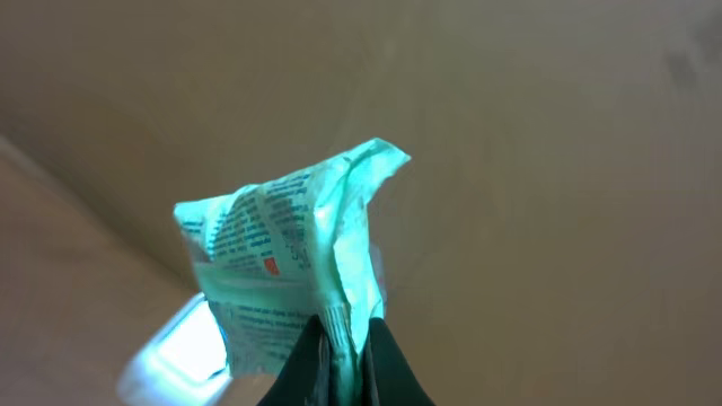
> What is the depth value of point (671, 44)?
243 millimeters
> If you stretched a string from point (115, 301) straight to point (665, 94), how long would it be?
603 millimeters
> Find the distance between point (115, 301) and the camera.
466 millimeters
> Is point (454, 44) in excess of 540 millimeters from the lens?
no
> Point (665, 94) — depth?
254 millimeters
